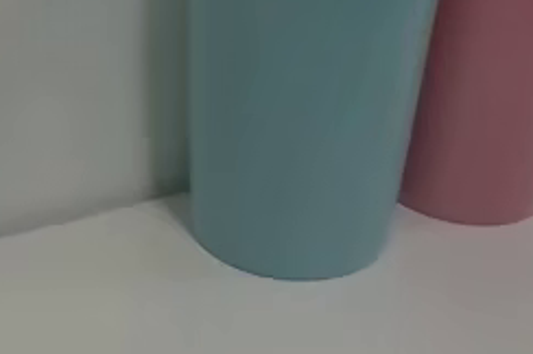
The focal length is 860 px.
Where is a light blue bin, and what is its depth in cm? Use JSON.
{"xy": [309, 42], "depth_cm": 49.5}
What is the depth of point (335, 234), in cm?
58.2
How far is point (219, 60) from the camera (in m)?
0.517
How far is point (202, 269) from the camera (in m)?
0.597
